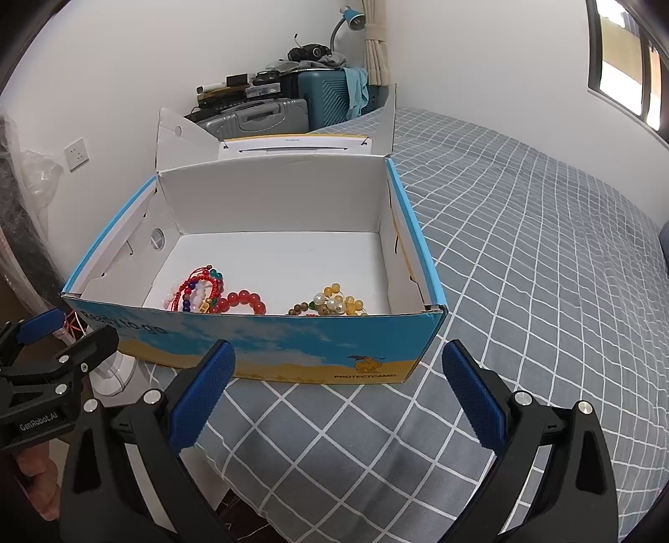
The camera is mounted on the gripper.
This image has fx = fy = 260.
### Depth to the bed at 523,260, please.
34.7 centimeters

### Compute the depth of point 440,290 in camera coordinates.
14.7 centimeters

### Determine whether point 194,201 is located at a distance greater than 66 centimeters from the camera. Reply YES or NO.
NO

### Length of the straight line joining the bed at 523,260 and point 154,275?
57.0 centimeters

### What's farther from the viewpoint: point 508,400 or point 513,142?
point 513,142

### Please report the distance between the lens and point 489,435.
6.0 centimeters

